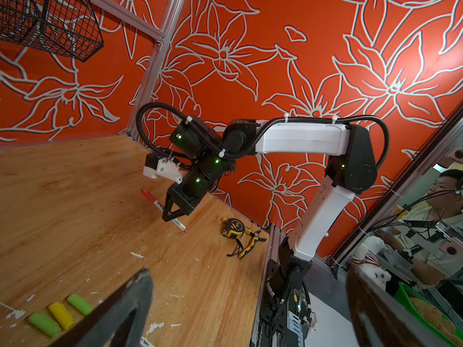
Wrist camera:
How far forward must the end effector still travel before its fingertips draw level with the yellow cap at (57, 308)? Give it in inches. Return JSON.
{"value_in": 4.4}
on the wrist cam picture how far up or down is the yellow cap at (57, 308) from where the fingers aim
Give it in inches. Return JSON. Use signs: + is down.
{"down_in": 8.6}
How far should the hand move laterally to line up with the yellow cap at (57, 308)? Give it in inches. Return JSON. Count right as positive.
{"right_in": -10.9}
